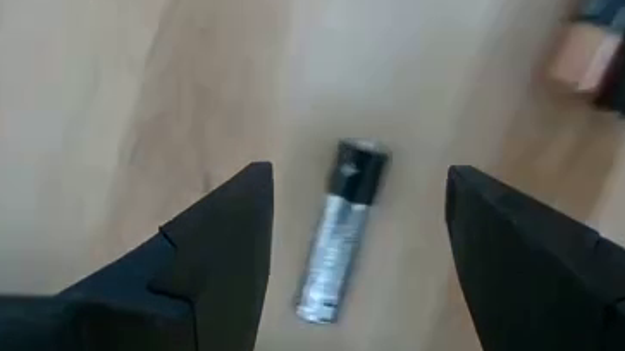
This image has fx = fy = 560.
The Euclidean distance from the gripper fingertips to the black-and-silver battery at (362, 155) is 5 cm.
